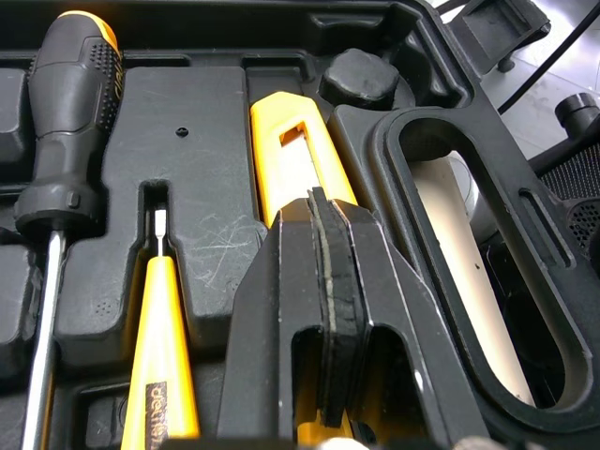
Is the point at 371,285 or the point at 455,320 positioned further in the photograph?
the point at 455,320

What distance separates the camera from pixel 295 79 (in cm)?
15.3

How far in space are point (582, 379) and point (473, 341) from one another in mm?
28

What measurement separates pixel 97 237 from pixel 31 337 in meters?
0.028

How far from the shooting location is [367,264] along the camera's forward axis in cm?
6.3

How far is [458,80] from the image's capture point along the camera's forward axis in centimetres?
14.5

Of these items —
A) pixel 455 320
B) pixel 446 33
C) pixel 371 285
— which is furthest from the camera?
pixel 446 33

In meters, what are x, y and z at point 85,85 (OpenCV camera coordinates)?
(-0.064, -0.041, 0.109)

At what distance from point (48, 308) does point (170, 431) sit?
0.041 m

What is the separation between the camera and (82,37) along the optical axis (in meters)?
0.117

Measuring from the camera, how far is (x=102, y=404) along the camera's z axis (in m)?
0.084

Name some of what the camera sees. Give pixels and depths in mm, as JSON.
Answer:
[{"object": "black-handled screwdriver", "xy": [71, 102], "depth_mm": 104}, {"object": "yellow tester pen", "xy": [158, 327], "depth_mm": 79}, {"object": "yellow utility knife", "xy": [290, 149], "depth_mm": 116}]

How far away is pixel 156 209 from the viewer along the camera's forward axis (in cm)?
10.6

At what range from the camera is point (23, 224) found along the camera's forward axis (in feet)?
0.293

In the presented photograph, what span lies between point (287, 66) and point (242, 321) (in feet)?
0.430

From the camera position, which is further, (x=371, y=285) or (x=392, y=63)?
(x=392, y=63)

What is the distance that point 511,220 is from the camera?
0.373 feet

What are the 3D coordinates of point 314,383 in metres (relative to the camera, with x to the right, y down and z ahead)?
(0.002, 0.027, 0.061)
